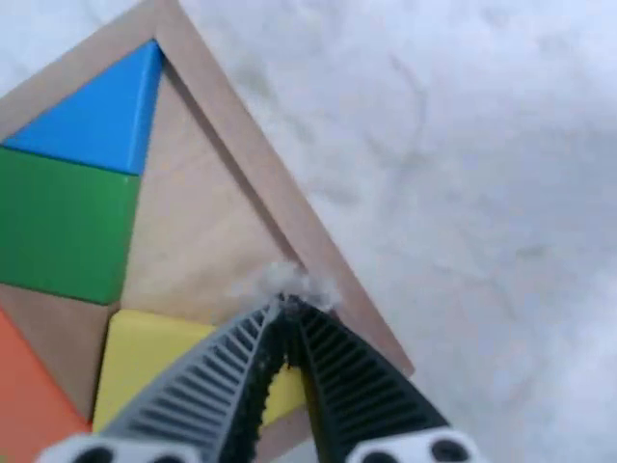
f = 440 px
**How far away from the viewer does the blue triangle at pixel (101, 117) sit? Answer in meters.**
0.105 meters.

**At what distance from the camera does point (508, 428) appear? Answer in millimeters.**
125 millimeters.

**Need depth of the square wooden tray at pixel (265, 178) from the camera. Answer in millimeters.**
108 millimeters.

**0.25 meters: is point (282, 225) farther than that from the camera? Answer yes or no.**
No.

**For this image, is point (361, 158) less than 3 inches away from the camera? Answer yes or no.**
No.

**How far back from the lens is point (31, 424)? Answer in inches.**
4.6 inches.

